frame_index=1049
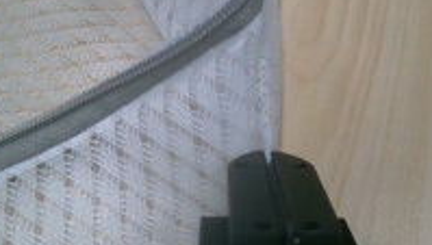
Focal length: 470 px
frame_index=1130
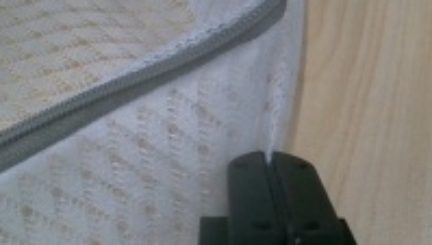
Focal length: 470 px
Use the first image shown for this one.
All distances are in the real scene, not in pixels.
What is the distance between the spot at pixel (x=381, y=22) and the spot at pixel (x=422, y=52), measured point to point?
16 millimeters
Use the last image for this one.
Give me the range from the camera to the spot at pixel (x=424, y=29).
149 millimeters
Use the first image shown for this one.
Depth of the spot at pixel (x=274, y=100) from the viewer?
123 millimeters
